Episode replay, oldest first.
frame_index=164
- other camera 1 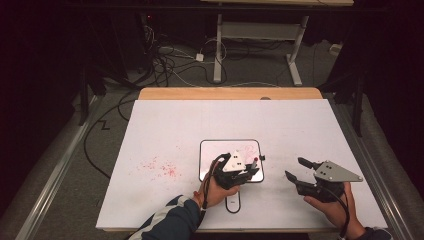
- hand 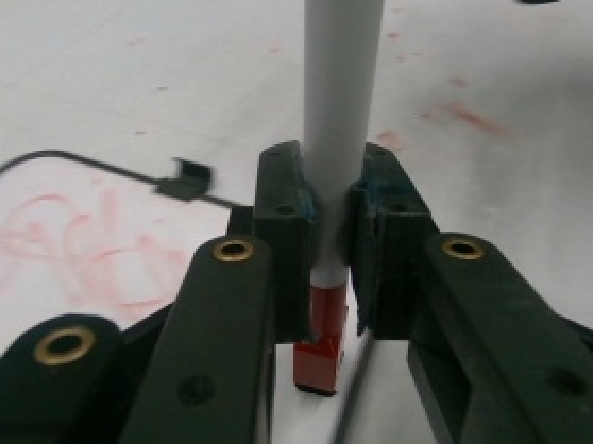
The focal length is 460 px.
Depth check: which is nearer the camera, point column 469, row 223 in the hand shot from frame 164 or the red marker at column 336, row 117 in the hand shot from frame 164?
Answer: the red marker at column 336, row 117 in the hand shot from frame 164
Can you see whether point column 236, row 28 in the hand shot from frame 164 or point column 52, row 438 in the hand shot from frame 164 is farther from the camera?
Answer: point column 236, row 28 in the hand shot from frame 164
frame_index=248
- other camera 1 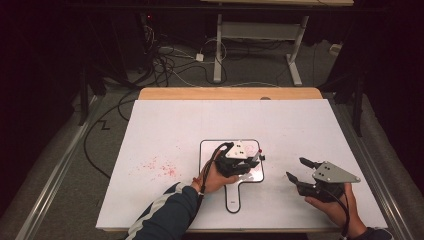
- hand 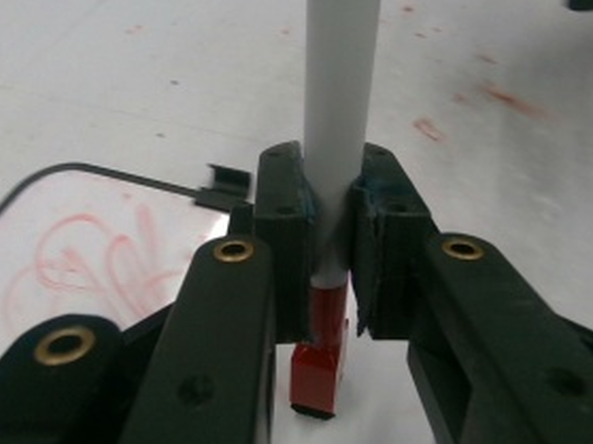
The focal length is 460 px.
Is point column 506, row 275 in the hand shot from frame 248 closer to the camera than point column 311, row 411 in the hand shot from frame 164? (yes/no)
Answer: yes
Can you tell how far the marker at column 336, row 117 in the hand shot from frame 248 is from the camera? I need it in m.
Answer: approximately 0.081 m
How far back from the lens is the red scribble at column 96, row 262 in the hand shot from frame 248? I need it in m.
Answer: approximately 0.149 m
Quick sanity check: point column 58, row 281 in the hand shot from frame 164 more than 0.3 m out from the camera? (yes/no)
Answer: no
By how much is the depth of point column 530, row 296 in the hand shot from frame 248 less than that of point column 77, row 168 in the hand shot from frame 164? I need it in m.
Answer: 0.121 m
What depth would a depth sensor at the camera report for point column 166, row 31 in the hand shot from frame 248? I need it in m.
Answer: approximately 0.243 m
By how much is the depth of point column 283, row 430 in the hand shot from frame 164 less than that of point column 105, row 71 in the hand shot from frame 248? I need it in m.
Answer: 0.101 m
